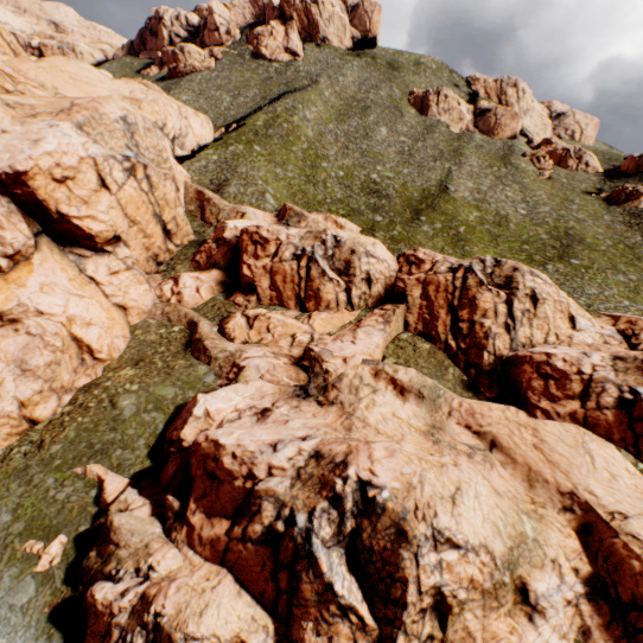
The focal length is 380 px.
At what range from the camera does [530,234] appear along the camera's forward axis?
54799 millimetres

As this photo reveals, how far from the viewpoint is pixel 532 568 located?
18811mm

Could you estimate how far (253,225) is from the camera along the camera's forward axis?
41.4m

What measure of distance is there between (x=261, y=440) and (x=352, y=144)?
215 ft

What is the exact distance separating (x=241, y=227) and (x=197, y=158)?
22032 mm

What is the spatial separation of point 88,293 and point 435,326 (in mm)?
31711

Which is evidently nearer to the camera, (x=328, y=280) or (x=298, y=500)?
(x=298, y=500)

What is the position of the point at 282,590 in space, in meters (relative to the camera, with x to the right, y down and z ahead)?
(-1.74, 12.30, 17.47)

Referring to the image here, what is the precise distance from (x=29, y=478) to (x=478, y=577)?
26656 millimetres

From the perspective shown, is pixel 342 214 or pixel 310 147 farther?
pixel 310 147

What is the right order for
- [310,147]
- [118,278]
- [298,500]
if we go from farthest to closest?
[310,147]
[118,278]
[298,500]

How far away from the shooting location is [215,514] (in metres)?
20.4

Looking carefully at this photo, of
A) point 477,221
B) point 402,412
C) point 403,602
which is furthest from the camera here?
point 477,221

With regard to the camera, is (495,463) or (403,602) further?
(495,463)

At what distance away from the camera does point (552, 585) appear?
18790mm

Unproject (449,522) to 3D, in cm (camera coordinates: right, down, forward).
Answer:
(588, 923, 1726)

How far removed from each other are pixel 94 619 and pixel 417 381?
76.3 ft

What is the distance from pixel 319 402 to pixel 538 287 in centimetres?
2404

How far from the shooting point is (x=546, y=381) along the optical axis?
1150 inches

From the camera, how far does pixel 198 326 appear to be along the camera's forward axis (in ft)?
117

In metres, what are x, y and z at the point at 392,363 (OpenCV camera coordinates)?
(6.36, 3.75, 33.80)

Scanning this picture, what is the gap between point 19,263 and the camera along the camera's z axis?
31.2 m

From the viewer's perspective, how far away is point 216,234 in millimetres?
45528
